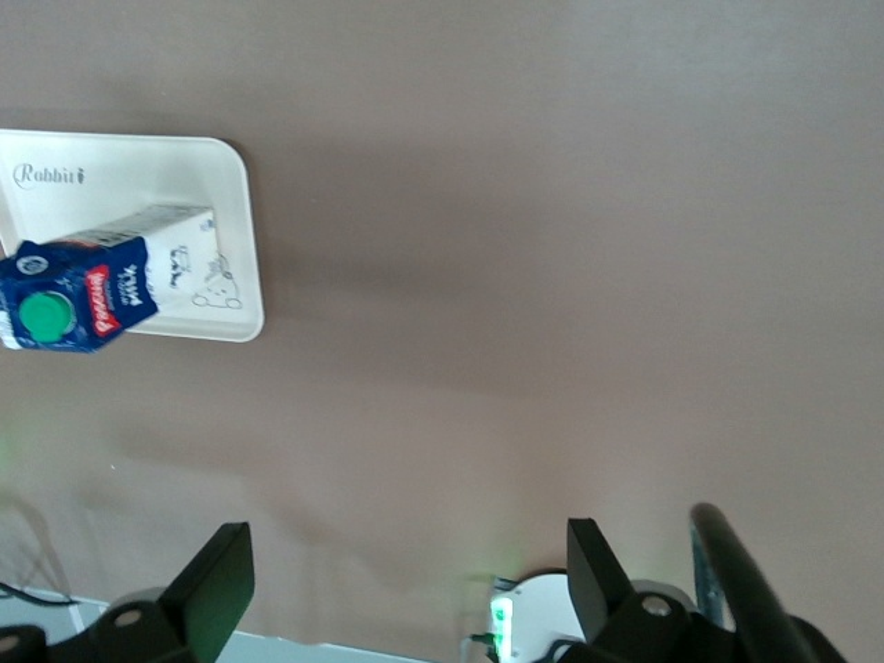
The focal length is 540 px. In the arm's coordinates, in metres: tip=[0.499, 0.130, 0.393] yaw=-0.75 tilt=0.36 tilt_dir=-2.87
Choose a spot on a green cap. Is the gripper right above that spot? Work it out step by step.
Green cap: at (44, 311)
Where the gripper would land: (506, 232)
Offset right in the picture ≈ -0.319 m
Offset up in the picture ≈ -0.018 m
Picture right, in the arm's axes = (cos(yaw), sin(yaw)) = (cos(-0.75), sin(-0.75)) = (0.732, -0.682)
Picture up, in the arm's axes = (-sin(yaw), cos(yaw)) = (0.682, 0.732)
Move = offset right × picture right + offset up × picture up = -0.319 × (0.732, -0.682) + (-0.018) × (0.682, 0.732) = (-0.246, 0.204) m
Goal = tip + move = (0.499, 0.130) + (-0.246, 0.204) = (0.253, 0.334) m
Distance to move = √((-0.246)² + 0.204²) = 0.320 m
Lined up (within 0.02 m)? 0.320 ≥ 0.02, so no
